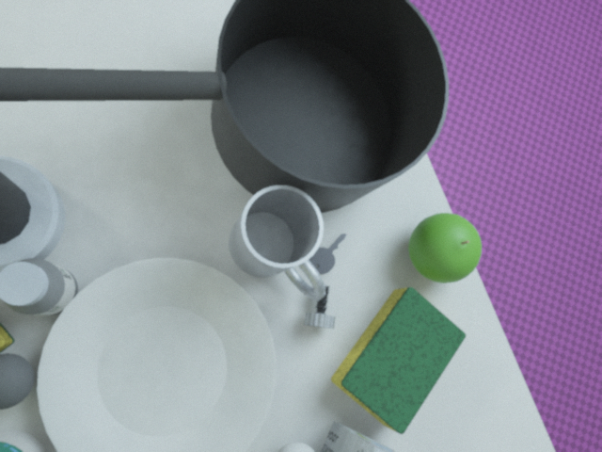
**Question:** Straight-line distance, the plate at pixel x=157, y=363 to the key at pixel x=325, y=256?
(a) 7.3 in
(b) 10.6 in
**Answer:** (a) 7.3 in

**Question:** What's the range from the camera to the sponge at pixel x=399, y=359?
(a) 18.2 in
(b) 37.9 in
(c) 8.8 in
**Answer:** (a) 18.2 in

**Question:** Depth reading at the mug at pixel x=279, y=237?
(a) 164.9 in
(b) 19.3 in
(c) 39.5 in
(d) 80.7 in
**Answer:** (b) 19.3 in

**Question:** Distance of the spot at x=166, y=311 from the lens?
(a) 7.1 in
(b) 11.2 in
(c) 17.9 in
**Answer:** (c) 17.9 in

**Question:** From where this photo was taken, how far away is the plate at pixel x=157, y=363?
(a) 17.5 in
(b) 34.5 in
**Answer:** (a) 17.5 in

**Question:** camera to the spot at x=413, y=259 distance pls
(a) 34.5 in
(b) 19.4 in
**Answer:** (b) 19.4 in

